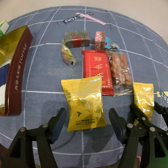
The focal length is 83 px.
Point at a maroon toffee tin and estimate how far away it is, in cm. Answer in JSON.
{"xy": [20, 69], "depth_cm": 14.1}
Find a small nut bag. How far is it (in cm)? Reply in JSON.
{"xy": [65, 54], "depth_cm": 15.8}
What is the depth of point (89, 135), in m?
0.14
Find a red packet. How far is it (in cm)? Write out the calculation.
Position in the image: (96, 69)
Edges: (83, 75), (110, 70)
Size in the image = sqrt((110 - 83)^2 + (75 - 70)^2) = 27 px
Actual size: about 5.7 cm
Distance from the camera = focal length * actual size / size in the image = 83 * 5.7 / 27 = 17.5 cm
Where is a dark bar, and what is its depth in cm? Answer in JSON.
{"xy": [76, 39], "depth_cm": 16.4}
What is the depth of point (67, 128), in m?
0.13
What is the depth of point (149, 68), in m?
0.21
